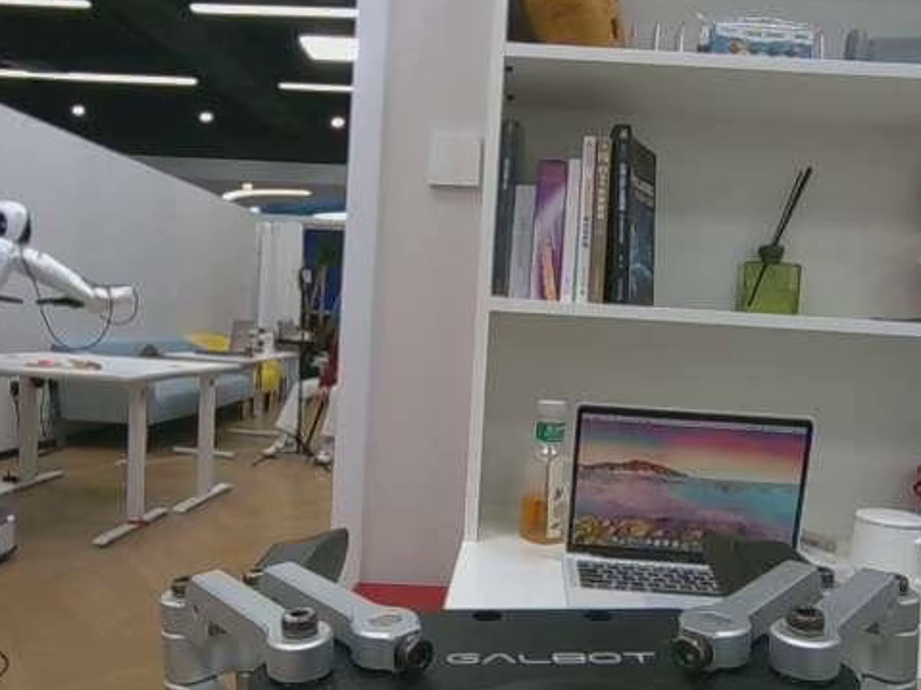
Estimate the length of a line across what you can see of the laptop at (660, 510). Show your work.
True size ≈ 29.2 cm
Edges: (571, 505), (799, 519)
Apparent size = √((799 - 571)² + (519 - 505)²) = 228 px
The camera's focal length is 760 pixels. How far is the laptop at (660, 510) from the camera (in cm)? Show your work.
Distance from the camera = focal length · true size / apparent size = 760 · 29.2 / 228 = 97.3 cm
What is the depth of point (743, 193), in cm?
124.4
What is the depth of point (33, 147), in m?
4.89
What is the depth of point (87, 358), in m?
3.94
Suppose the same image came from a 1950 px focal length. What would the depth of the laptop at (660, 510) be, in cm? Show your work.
Distance from the camera = focal length · true size / apparent size = 1950 · 29.2 / 228 = 249.7 cm
